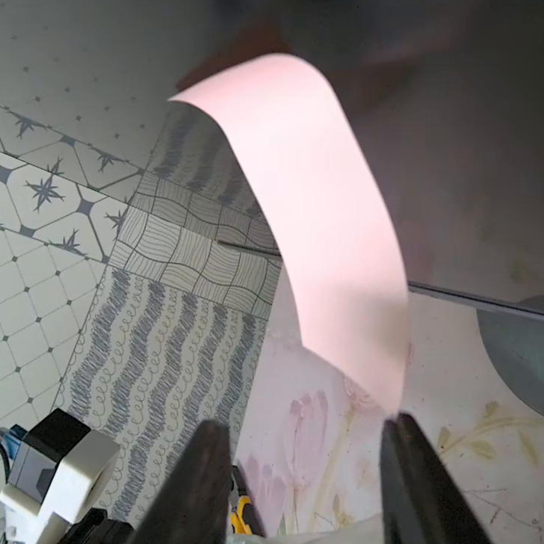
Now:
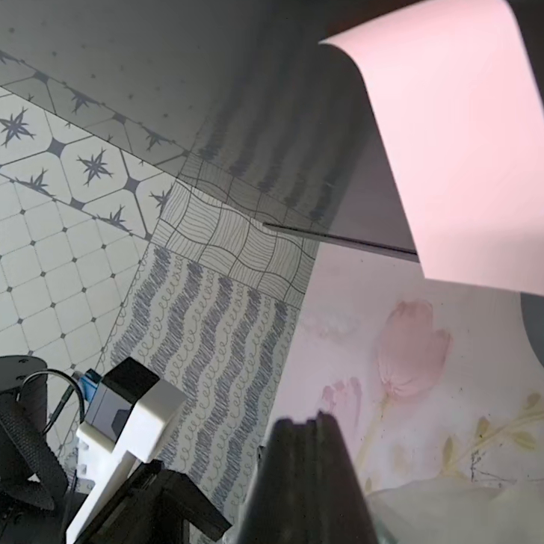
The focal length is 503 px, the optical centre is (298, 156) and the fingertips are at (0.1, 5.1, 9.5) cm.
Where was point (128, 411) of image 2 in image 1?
[52, 470]
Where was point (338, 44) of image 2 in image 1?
[190, 100]
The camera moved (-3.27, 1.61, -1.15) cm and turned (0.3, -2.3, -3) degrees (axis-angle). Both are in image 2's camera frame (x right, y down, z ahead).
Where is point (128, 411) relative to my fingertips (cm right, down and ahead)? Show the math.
In image 1: (52, 470)
Lens distortion: small
Corrected for the turn = (52, 470) rotated by (-0.3, 2.3, 3) degrees = (60, 455)
Shift in x = 60 - 128 = -68 px
Pixels from centre = 60 - 298 = -238 px
Depth = (focal length · move right - pixels from centre · move ahead) / shift = (503 · (-3.27) - (-238) · (-1.15)) / (-68) = (-1644.81 - 273.7) / (-68) = -1918.51 / (-68) = 28.2 cm
Right of the camera ≈ -9.5 cm
Down from the camera ≈ 13.3 cm
Offset = (right, down, depth) - fingertips = (-9.5, 13.3, 28.2) - (0.1, 5.1, 9.5) = (-9.6, 8.2, 18.7) cm
Is that point where the fingertips would close? no
